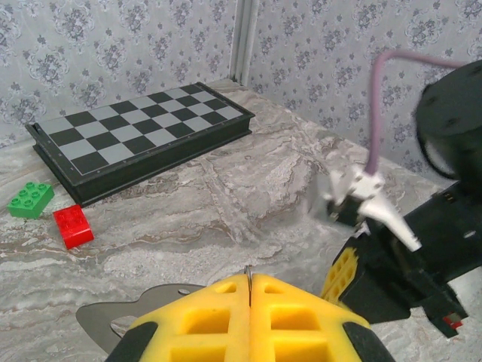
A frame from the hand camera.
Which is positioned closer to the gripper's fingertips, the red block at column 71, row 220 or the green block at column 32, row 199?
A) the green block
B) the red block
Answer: B) the red block
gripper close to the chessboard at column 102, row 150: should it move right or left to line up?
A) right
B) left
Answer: B) left
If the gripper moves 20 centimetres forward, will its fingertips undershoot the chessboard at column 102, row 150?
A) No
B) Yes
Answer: B) Yes
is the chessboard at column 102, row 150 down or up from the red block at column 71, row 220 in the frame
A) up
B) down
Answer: A) up
